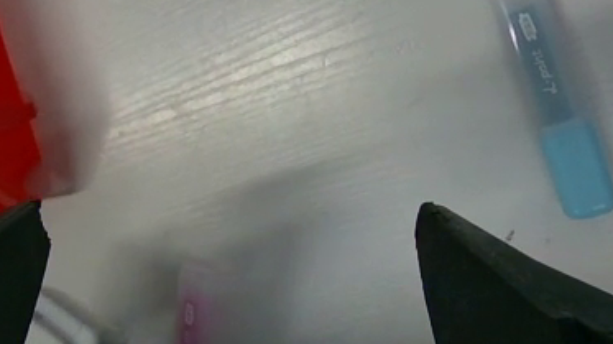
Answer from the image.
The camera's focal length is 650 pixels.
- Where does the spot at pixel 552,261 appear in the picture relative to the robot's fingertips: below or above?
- below
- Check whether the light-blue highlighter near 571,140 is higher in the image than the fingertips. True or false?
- true
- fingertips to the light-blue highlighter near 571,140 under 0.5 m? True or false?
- true
